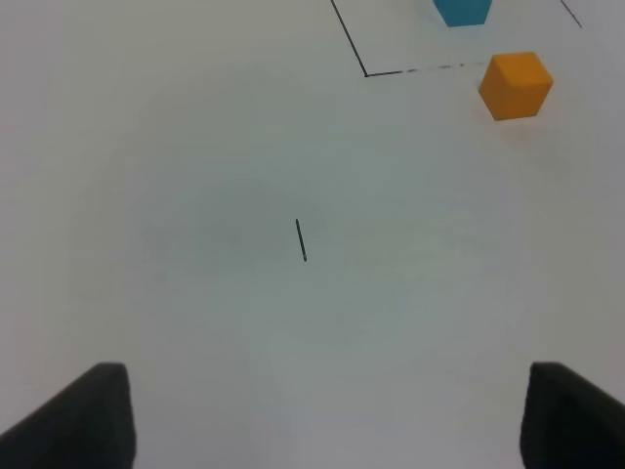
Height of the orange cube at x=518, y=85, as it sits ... 3.7 cm
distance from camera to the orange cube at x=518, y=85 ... 49.4 cm
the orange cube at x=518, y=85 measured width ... 6.3 cm
